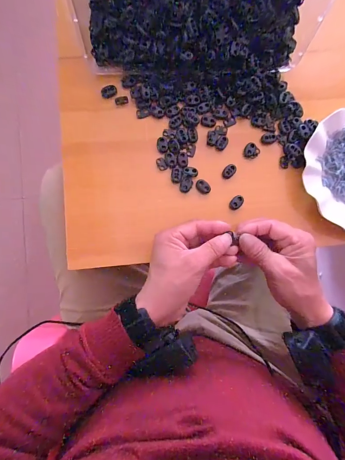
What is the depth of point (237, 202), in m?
0.36
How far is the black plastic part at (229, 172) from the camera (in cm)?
37.0
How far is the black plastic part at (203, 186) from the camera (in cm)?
36.7
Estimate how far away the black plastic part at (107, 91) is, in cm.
36.9
